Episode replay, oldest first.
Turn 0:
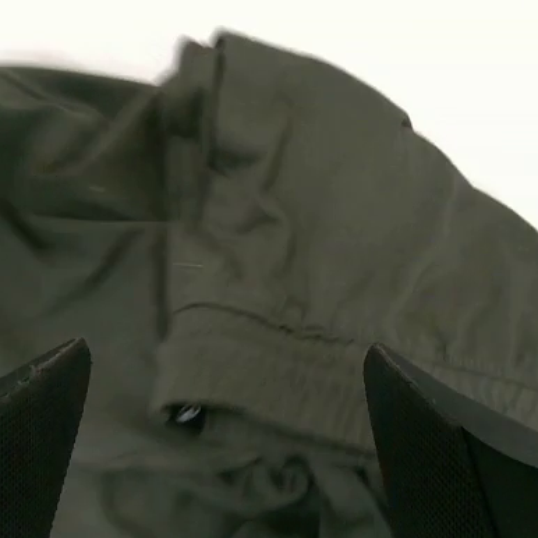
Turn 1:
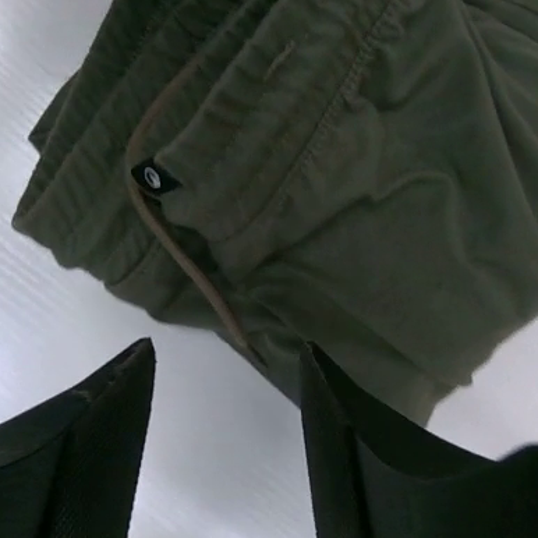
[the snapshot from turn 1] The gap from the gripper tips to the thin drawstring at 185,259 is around 0.087 m.
